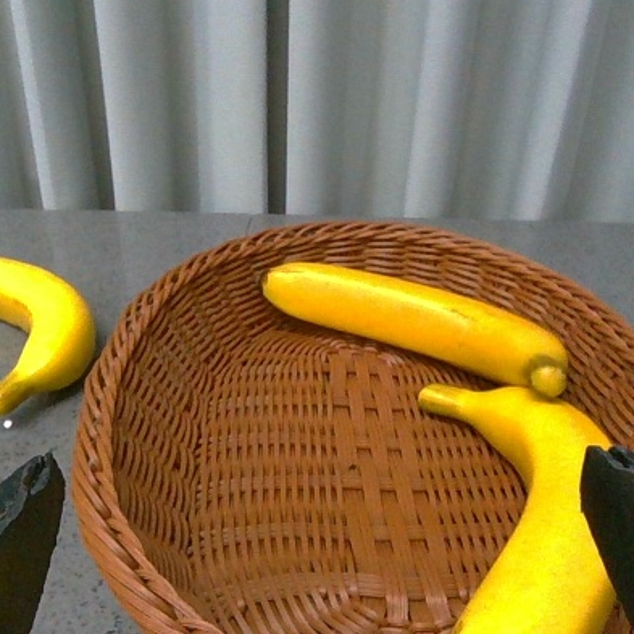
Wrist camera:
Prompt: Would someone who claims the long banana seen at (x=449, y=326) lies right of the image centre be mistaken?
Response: no

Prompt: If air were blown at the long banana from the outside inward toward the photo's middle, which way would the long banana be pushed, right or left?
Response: left

